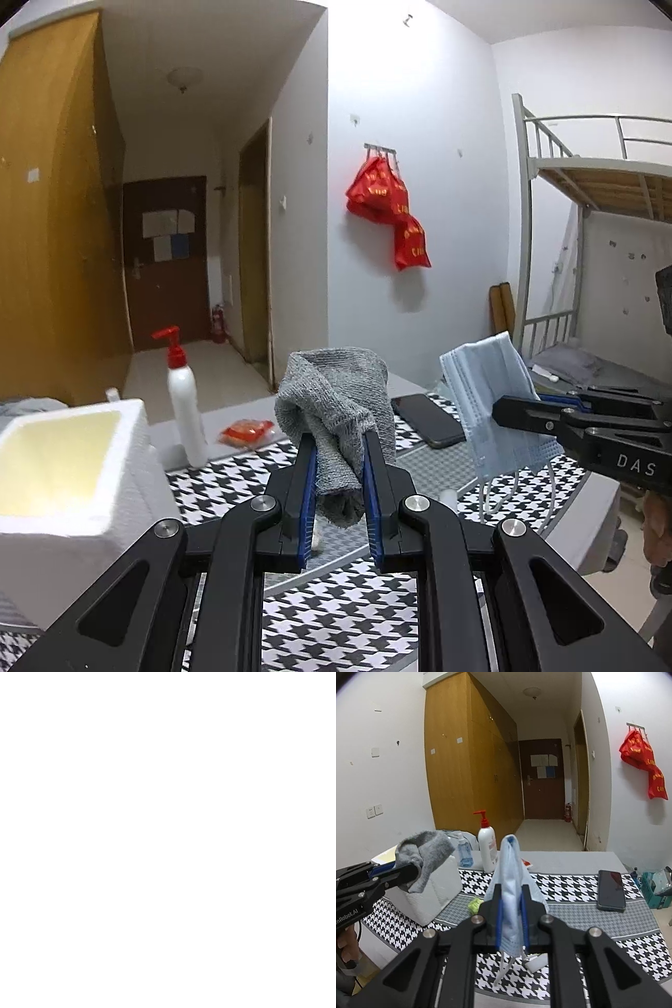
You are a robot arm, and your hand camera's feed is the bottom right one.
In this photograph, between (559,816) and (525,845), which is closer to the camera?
(525,845)

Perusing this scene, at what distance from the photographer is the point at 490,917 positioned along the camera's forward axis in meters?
0.082

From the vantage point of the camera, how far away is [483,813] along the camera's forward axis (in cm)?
47.5

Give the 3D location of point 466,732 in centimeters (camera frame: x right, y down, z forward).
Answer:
(-39.2, -108.8, 129.8)

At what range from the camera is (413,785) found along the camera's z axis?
4.666 ft

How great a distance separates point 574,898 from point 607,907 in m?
0.089

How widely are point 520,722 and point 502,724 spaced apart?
1425mm

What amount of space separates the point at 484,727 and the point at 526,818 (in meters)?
2.768

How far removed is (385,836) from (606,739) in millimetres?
2101

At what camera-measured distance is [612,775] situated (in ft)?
3.252

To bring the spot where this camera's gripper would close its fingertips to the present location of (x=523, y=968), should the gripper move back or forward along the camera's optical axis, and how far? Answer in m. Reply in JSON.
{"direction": "forward", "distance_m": 0.077}

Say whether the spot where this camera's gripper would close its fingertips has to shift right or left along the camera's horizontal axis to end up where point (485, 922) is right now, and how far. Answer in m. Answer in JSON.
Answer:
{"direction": "left", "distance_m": 0.017}

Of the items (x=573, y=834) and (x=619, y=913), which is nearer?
(x=619, y=913)

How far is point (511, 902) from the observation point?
9.9cm

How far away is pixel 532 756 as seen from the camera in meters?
3.461

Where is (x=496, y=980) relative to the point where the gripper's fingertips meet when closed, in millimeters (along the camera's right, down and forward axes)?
(-22, 188, 59)

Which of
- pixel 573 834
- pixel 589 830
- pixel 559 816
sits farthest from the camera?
pixel 559 816

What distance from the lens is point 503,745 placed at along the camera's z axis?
237.2 centimetres

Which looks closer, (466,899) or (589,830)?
(466,899)

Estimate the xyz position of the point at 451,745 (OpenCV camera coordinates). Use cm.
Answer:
(-56.7, -99.3, 139.2)

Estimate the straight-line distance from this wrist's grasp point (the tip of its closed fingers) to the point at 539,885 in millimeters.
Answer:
322

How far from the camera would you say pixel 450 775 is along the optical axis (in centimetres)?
152.3

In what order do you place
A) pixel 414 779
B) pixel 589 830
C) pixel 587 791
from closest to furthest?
1. pixel 414 779
2. pixel 589 830
3. pixel 587 791

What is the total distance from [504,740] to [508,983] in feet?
9.889

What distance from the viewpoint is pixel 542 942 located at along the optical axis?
65 mm

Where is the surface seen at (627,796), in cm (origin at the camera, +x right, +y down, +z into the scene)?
(103.0, -38.2, 100.4)

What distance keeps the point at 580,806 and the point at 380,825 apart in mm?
2892
